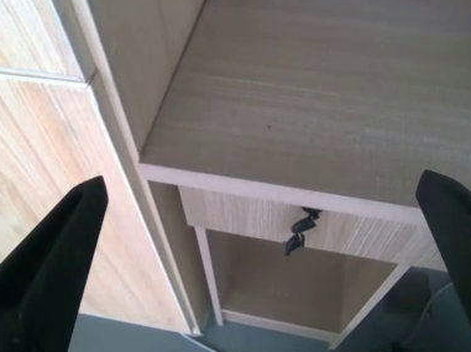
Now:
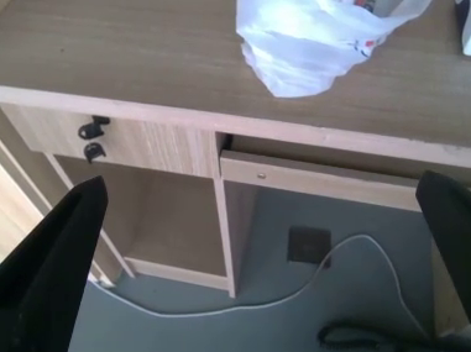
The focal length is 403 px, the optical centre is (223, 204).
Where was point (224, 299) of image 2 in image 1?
[323, 351]
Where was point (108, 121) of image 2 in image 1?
[321, 212]
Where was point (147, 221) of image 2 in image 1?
[242, 268]
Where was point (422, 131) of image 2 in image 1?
out of view
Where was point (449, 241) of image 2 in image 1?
on the gripper
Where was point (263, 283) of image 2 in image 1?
[363, 334]
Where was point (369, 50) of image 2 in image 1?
out of view
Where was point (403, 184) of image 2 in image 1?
out of view
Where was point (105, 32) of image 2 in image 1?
[313, 104]
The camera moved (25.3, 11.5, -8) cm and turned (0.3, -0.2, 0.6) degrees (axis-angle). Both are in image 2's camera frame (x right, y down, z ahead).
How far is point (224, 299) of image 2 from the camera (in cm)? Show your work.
Same point in image 1: (323, 351)
Lens distortion: small
Without the rotation = (323, 351) rotated by (-0.3, 0.2, -0.6) degrees = (326, 352)
Parallax in x = 326 - 224 = 102 px
Pixels from centre = 326 - 223 = 103 px
Depth = (focal length × move right - pixels from centre × move ahead) / parallax = (403 × 25.3 - 103 × (-8)) / 102 = (10195.9 - (-824)) / 102 = 11019.9 / 102 = 108.0 cm
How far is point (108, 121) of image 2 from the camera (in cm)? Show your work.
Same point in image 1: (321, 212)
Lens distortion: small
Without the rotation = (321, 212) rotated by (-0.3, 0.2, -0.6) degrees = (323, 213)
Parallax in x = 323 - 108 = 215 px
Pixels from centre = 323 - 223 = 100 px
Depth = (focal length × move right - pixels from centre × move ahead) / parallax = (403 × 25.3 - 100 × (-8)) / 215 = (10195.9 - (-800)) / 215 = 10995.9 / 215 = 51.1 cm
